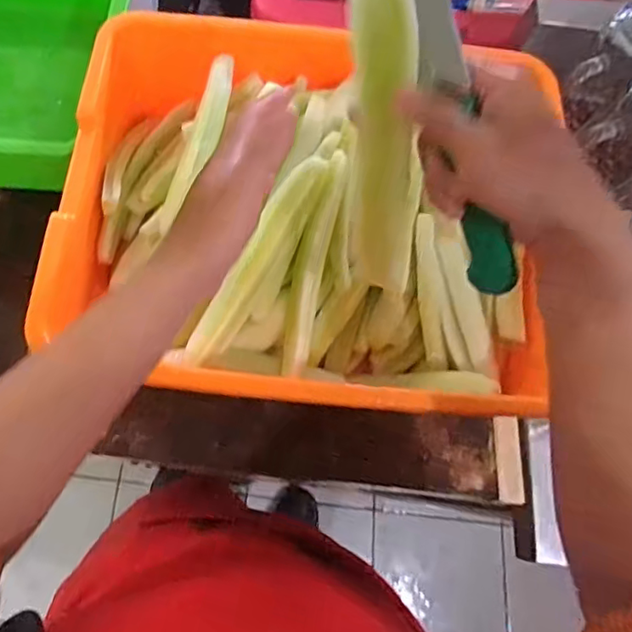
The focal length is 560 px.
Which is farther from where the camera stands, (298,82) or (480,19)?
(480,19)

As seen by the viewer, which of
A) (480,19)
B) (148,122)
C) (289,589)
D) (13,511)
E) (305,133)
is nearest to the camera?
(13,511)

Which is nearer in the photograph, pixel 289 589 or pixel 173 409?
pixel 289 589

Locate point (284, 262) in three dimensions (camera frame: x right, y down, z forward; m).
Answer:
(-0.029, -0.048, 0.491)

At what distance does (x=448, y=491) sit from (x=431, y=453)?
3.7 centimetres

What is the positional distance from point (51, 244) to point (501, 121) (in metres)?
0.33

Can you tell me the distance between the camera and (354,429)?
0.59m

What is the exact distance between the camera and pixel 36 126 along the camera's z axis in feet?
1.98

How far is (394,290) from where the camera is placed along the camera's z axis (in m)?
0.54

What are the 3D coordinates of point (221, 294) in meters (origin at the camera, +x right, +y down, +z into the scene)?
(-0.082, -0.019, 0.470)

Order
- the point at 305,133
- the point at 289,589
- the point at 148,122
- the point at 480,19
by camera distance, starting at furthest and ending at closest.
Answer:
the point at 480,19 > the point at 148,122 > the point at 305,133 > the point at 289,589

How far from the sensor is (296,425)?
58.1 cm

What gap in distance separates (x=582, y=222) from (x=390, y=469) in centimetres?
34.7

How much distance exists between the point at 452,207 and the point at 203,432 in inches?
13.62

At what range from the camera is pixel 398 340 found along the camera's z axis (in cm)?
55.9

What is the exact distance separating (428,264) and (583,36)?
356 mm

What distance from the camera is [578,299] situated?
0.33 meters

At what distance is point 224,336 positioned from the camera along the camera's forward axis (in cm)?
47.3

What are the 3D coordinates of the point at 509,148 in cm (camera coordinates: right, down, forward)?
(10.3, -9.2, 30.9)

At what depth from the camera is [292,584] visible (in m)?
0.41

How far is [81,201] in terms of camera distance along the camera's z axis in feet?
1.48

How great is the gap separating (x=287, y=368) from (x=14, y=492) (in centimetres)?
23.6

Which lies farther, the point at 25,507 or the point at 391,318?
the point at 391,318
